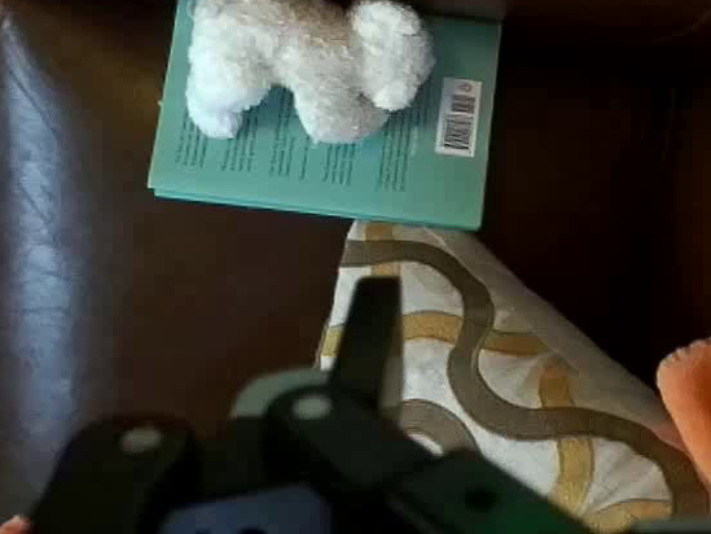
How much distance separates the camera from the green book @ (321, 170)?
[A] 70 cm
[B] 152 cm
[A]
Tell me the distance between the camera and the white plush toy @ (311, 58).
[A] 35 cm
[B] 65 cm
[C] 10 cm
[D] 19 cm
[B]
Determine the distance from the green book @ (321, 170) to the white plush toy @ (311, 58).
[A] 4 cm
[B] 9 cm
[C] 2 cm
[B]
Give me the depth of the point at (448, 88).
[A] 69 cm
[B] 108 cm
[A]
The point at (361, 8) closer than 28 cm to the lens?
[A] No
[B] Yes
[A]
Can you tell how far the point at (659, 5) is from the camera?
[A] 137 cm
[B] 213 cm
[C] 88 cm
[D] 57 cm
[D]
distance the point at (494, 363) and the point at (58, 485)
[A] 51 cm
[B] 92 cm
[A]
